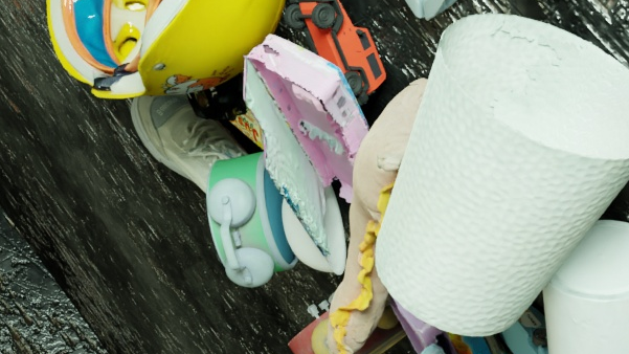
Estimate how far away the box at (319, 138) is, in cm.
79.6
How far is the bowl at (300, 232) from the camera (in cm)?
93.5
